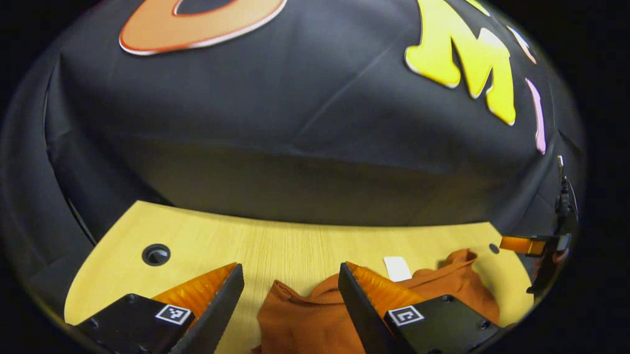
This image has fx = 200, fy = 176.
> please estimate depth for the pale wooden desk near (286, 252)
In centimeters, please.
roughly 33.5 cm
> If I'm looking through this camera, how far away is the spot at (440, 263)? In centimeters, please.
roughly 33.9 cm
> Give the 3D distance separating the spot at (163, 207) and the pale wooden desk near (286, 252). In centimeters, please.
roughly 30.5 cm
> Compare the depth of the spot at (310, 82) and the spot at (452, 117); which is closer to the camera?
the spot at (310, 82)
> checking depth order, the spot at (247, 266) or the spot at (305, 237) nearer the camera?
the spot at (247, 266)
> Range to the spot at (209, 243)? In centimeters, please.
roughly 31.3 cm
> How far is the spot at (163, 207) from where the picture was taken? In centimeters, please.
roughly 35.3 cm
